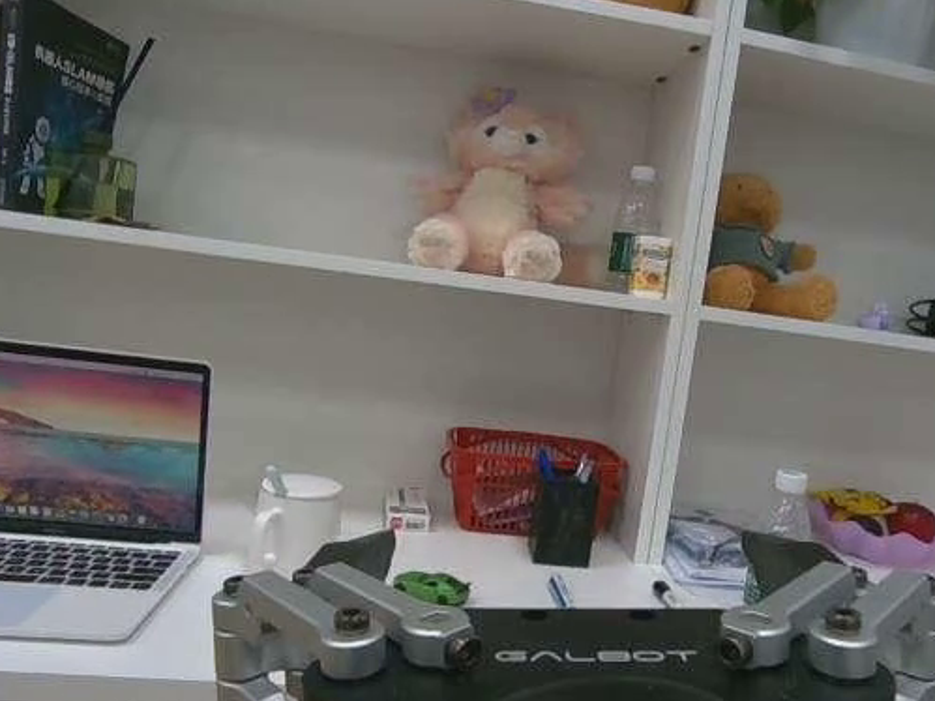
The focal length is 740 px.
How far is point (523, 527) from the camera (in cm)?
101.3
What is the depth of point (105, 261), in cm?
104.5
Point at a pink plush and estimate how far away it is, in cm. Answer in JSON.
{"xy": [516, 154], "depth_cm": 99.7}
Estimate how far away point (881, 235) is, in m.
1.216
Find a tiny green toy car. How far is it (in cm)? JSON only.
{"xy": [437, 587], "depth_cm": 75.5}
